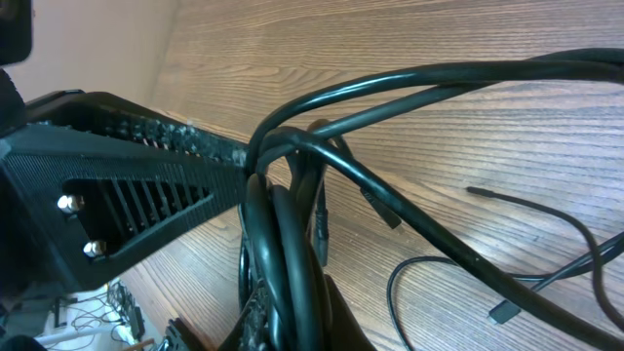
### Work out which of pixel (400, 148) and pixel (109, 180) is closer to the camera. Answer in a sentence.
Comparing how far pixel (400, 148) and pixel (109, 180) are from the camera, the nearer is pixel (109, 180).

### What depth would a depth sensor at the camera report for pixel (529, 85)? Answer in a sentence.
The distance from the camera to pixel (529, 85) comes out to 30.1cm.

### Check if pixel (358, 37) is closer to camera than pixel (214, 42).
Yes.

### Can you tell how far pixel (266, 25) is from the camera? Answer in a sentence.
In camera coordinates, pixel (266, 25) has a depth of 57.8cm.

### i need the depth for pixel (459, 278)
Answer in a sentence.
From the lens, pixel (459, 278) is about 30.9cm away.

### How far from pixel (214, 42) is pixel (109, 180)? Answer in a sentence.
distance from pixel (109, 180) to pixel (214, 42) is roughly 64.9cm

